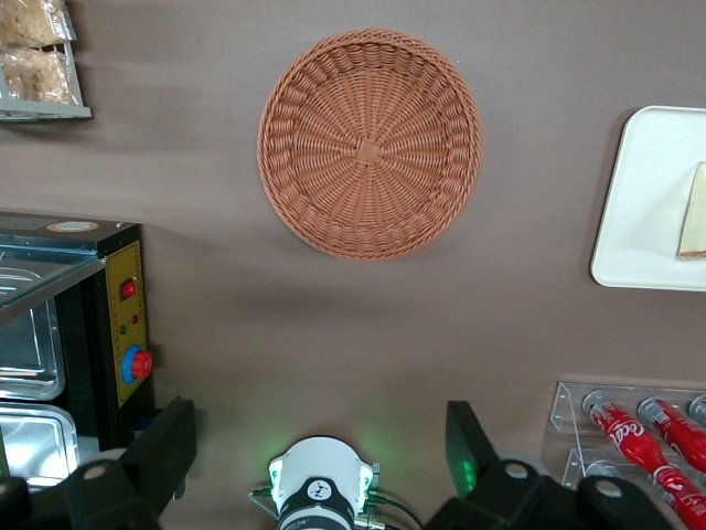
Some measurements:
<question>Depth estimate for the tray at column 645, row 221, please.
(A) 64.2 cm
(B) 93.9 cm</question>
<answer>(A)</answer>
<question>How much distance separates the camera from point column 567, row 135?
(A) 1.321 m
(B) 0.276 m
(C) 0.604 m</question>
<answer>(C)</answer>
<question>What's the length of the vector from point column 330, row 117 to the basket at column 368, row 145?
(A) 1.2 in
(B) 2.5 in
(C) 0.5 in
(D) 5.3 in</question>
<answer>(B)</answer>
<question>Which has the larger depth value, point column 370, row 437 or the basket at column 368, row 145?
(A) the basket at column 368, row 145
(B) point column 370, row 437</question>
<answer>(B)</answer>
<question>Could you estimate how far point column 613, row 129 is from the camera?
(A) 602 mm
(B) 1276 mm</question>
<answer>(A)</answer>
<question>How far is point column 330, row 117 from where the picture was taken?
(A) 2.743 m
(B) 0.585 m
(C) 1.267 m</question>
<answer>(B)</answer>
